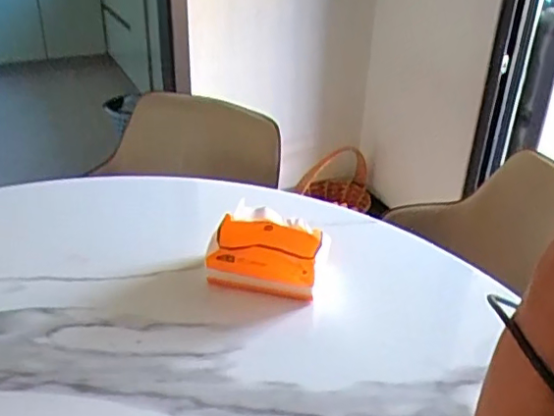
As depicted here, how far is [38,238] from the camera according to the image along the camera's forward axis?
3.994 ft

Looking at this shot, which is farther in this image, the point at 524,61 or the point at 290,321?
the point at 524,61

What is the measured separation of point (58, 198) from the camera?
1.126m

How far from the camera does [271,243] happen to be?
767 mm

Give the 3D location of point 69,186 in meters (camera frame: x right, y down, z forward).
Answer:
(-0.393, -0.040, 1.097)

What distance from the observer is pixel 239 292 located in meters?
0.819

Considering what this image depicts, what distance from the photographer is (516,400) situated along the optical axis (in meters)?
0.382

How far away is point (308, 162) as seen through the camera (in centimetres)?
216.3

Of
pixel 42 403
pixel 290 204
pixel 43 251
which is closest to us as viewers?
pixel 42 403

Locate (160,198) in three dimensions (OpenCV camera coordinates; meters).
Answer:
(-0.232, -0.019, 1.158)

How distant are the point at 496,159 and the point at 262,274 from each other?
136.8 centimetres

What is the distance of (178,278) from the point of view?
2.708ft

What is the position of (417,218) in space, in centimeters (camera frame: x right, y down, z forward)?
(29.9, 2.2, 123.0)

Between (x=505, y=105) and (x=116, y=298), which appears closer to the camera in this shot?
(x=116, y=298)

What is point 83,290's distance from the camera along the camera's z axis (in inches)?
31.27

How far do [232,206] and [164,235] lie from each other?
7.89 inches

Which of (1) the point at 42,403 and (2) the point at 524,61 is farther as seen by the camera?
(2) the point at 524,61

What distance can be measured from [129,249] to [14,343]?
59.7cm

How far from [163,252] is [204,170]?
391 mm

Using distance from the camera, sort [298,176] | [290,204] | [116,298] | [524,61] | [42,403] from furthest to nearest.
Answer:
[298,176], [524,61], [290,204], [116,298], [42,403]

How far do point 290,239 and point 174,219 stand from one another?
0.519 m

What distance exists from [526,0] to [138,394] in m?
1.594

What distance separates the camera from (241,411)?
0.621m
